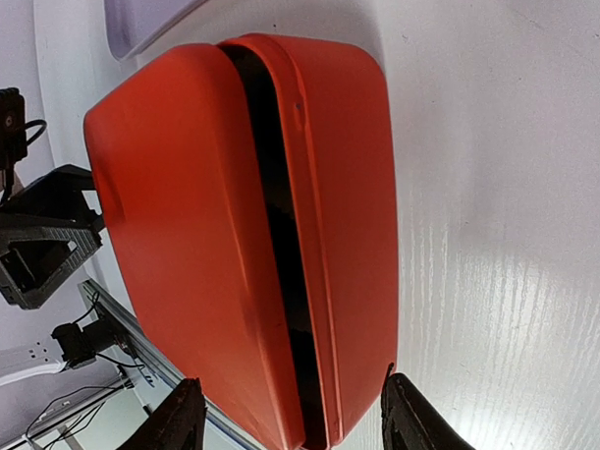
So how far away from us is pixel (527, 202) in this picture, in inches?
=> About 3.9 inches from the camera.
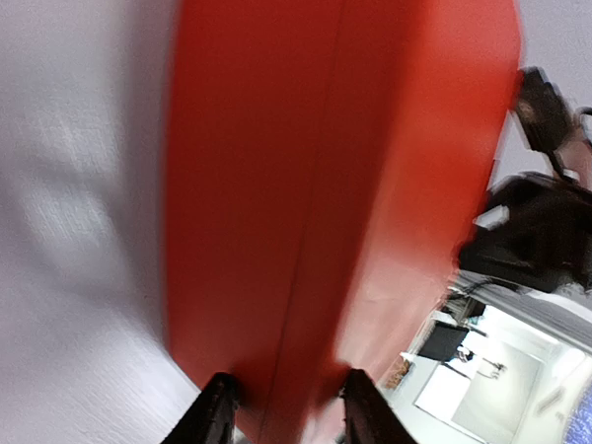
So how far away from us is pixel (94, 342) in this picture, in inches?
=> About 3.1 inches from the camera.
